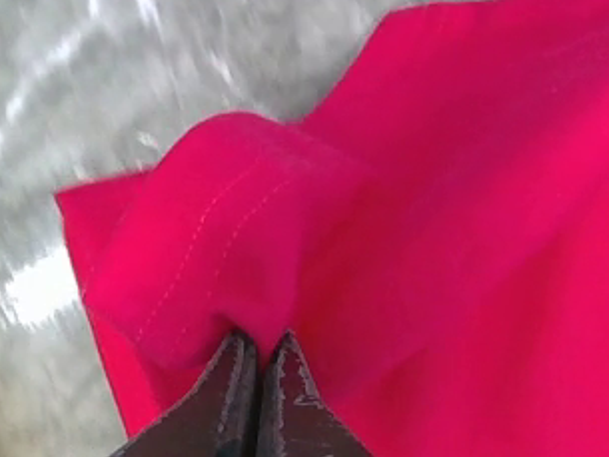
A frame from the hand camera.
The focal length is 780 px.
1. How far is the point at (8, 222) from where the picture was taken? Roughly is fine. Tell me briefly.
Depth: 250 millimetres.
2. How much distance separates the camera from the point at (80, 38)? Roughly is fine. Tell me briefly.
248 millimetres or so.
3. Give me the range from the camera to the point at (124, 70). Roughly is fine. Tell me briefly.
249 millimetres, roughly.
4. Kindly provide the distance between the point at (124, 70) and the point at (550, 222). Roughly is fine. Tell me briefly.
approx 138 millimetres
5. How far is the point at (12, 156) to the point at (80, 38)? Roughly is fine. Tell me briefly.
Somewhere around 43 millimetres.
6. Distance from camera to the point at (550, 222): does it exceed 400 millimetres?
nope
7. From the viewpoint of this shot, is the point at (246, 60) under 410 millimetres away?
yep
